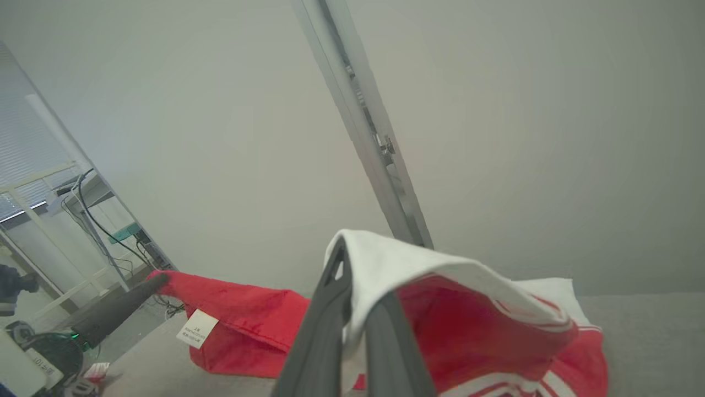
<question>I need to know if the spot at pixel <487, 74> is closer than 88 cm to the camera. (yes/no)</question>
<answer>Yes.</answer>
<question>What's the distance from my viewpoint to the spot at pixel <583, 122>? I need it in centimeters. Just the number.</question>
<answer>33.9</answer>
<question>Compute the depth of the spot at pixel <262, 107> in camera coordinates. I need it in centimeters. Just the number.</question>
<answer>52.6</answer>
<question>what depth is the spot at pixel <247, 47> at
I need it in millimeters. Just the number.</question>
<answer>476</answer>
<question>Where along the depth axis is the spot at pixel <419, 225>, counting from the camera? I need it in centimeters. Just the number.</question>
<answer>52.9</answer>
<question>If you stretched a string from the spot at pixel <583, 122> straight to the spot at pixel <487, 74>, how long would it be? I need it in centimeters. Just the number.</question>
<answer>13.7</answer>
